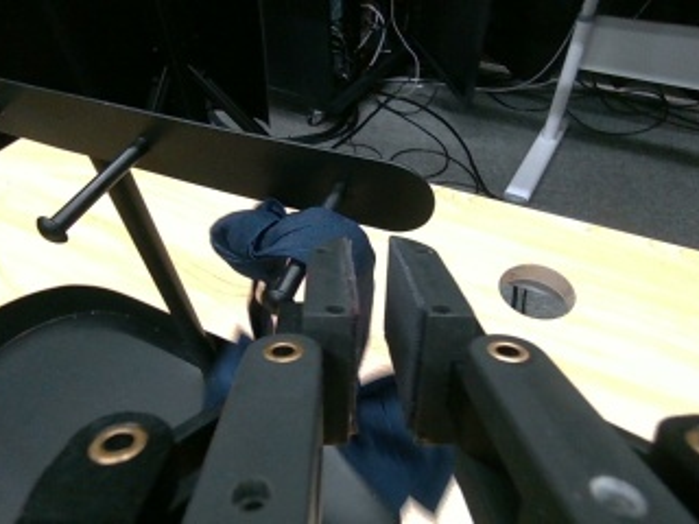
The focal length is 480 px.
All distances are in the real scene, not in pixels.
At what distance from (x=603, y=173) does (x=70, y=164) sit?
145.3 centimetres

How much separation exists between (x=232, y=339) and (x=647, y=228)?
132.1 centimetres

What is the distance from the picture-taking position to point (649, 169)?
1467 millimetres

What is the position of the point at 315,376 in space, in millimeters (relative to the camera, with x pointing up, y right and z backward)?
(-16, -5, -66)

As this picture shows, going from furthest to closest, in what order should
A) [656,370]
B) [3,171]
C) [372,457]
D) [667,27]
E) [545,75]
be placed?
[545,75] → [667,27] → [3,171] → [656,370] → [372,457]

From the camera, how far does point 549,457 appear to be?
0.172ft

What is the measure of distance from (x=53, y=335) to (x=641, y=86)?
1974 millimetres

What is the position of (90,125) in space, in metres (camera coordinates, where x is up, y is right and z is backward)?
(0.044, -0.084, -0.149)

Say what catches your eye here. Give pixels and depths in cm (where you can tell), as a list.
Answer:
- cloth (289, 236)
- rack (195, 149): 13.9 cm

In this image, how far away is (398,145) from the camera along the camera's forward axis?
161.2cm

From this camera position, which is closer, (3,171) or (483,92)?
(3,171)

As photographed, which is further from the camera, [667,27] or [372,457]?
[667,27]

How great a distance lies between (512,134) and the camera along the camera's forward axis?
1.628 meters

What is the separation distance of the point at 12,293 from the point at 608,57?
1517 millimetres

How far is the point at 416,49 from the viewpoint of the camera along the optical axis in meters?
1.781

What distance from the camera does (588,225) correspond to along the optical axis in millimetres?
373

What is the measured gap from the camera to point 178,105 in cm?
140.4

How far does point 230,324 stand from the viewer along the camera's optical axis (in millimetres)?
322
